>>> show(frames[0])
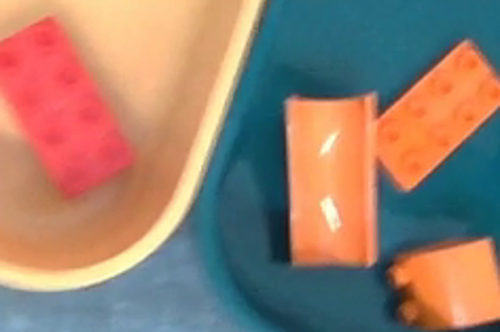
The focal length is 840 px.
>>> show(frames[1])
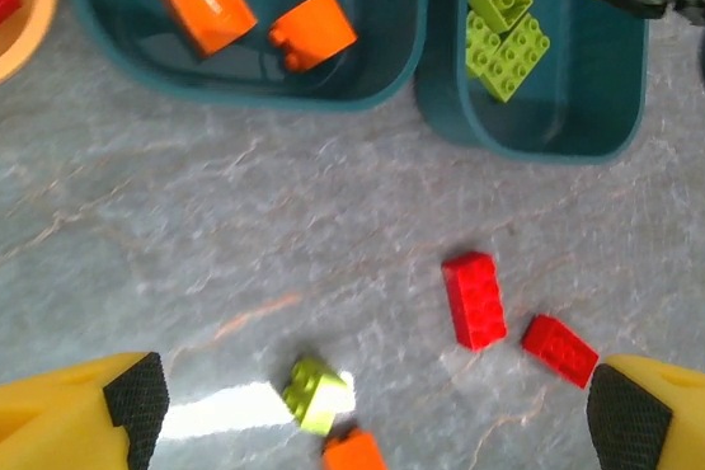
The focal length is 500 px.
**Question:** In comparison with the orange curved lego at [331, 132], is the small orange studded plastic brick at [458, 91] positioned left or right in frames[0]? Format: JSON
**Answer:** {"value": "right"}

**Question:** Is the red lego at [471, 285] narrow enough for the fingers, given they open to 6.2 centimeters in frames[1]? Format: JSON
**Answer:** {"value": true}

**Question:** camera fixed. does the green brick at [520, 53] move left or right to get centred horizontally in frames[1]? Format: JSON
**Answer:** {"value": "left"}

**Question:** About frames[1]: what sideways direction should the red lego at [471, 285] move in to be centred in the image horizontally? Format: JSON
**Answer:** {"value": "left"}

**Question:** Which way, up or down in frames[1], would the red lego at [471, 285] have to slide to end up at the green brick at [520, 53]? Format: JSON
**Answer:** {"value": "up"}

